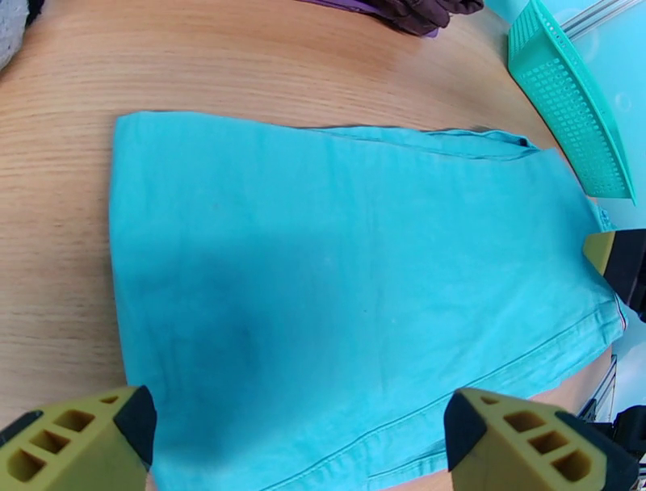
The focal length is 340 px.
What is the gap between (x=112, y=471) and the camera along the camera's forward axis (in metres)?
0.057

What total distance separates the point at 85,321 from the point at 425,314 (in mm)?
186

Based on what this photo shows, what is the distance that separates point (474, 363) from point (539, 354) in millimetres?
99

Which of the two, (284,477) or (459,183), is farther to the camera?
(459,183)

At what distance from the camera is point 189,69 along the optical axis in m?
0.171

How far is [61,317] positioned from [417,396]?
0.647 ft

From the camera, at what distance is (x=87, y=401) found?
6.9 centimetres

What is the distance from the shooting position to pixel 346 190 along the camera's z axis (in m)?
0.191

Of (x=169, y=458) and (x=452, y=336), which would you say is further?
(x=452, y=336)

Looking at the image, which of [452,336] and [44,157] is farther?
[452,336]

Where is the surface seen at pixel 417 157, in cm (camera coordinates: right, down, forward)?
(7.9, -6.2, 22.0)

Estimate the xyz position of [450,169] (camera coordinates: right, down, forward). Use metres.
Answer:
(0.109, -0.058, 0.230)

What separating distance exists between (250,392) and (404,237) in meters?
0.124

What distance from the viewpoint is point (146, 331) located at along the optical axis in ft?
0.442

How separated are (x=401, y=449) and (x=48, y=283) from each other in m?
0.214

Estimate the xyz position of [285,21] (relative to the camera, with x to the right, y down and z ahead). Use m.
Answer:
(-0.013, -0.166, 0.208)

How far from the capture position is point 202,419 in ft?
0.443

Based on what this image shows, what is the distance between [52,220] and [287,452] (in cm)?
16.2

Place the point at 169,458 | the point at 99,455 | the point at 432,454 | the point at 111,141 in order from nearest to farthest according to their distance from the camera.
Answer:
the point at 99,455
the point at 169,458
the point at 111,141
the point at 432,454

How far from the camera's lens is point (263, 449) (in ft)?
0.467

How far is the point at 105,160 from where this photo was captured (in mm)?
144

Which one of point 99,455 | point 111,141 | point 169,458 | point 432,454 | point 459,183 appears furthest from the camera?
point 459,183

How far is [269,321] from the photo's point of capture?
0.519ft
